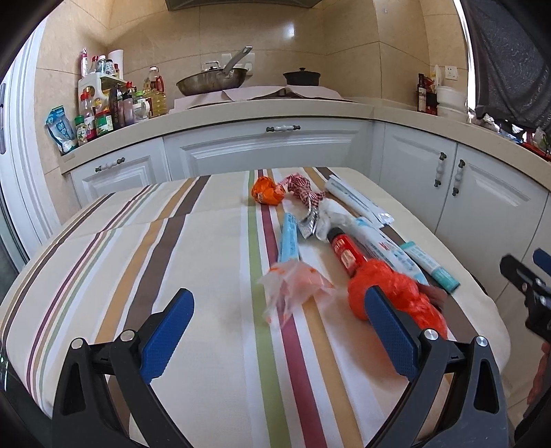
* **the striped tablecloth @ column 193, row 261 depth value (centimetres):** 22.1
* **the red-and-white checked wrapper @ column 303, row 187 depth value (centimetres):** 32.4
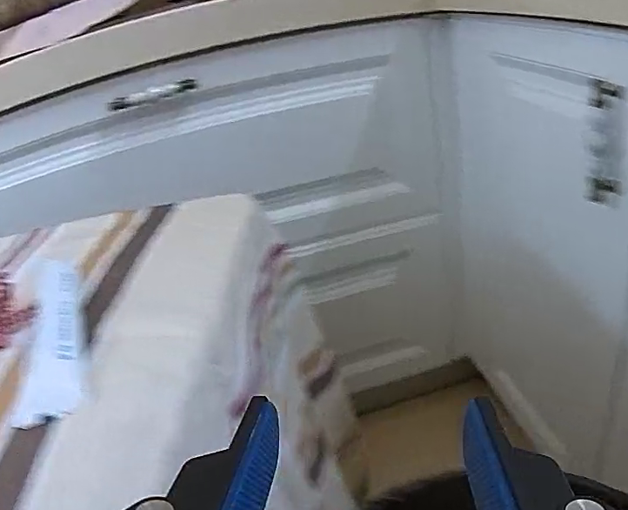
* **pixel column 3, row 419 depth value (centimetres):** 24.1
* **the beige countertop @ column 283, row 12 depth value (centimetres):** 65.2
